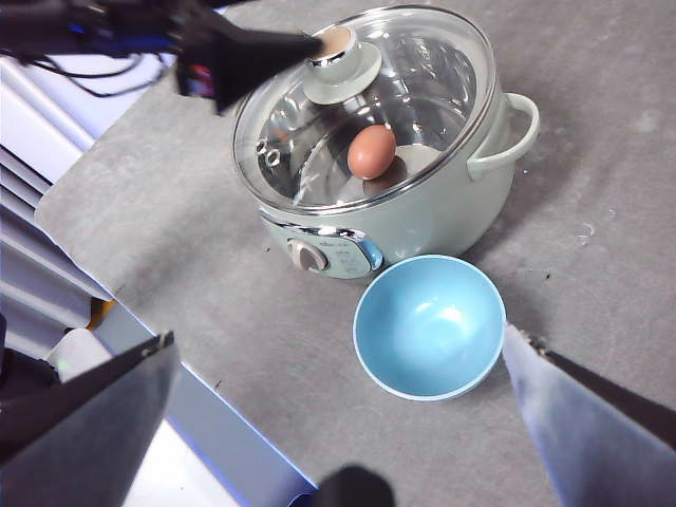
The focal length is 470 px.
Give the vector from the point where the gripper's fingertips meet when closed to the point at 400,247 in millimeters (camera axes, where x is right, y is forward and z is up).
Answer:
(45, 256, 30)

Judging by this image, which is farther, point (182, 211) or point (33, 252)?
point (33, 252)

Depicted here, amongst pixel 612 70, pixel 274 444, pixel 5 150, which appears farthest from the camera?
pixel 5 150

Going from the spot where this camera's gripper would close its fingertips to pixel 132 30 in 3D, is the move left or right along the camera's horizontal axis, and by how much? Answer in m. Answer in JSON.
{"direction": "left", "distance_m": 0.139}

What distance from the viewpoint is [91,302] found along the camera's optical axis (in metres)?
1.708

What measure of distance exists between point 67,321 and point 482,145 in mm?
1671

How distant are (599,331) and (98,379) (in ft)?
1.222

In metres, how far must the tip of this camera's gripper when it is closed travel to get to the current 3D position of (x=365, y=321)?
0.274

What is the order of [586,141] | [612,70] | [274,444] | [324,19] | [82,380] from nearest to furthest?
[82,380], [274,444], [586,141], [612,70], [324,19]

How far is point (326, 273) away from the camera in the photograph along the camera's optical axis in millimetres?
426

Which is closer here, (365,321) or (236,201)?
(365,321)

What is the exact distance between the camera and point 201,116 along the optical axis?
744mm

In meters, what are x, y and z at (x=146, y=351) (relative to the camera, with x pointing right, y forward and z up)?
(-0.047, 0.112, -0.023)

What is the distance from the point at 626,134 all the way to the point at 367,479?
18.26 inches

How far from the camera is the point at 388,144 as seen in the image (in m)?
0.448

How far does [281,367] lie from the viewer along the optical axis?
1.511 feet

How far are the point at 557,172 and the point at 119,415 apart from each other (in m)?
0.452

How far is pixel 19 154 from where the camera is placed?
4.233 ft

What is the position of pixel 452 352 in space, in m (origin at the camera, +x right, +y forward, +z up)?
(0.088, 0.396, -0.083)

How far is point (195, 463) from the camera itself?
446 mm

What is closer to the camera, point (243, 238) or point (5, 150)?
point (243, 238)

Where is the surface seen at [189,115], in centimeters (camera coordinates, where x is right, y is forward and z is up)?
(-24.9, 75.7, 21.7)

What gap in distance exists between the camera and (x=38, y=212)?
76.7 centimetres

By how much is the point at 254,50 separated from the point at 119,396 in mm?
294

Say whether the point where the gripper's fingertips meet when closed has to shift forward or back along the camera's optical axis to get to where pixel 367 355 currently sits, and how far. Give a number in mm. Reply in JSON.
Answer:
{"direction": "forward", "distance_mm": 255}

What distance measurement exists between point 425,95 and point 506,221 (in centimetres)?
14.4

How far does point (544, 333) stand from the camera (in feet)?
1.273
